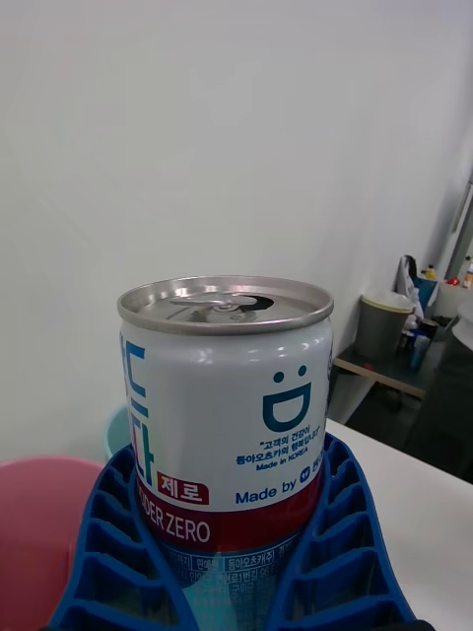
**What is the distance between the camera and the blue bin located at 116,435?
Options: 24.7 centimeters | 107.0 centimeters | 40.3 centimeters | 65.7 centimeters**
40.3 centimeters

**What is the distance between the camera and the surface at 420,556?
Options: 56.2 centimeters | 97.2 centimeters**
56.2 centimeters

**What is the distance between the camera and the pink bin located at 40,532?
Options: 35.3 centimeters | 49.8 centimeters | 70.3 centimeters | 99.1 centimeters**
35.3 centimeters

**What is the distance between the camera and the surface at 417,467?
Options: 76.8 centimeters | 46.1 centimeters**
76.8 centimeters

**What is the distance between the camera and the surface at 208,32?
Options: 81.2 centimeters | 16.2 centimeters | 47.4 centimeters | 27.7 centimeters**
47.4 centimeters

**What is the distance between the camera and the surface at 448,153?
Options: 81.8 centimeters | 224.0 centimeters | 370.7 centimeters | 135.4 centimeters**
224.0 centimeters

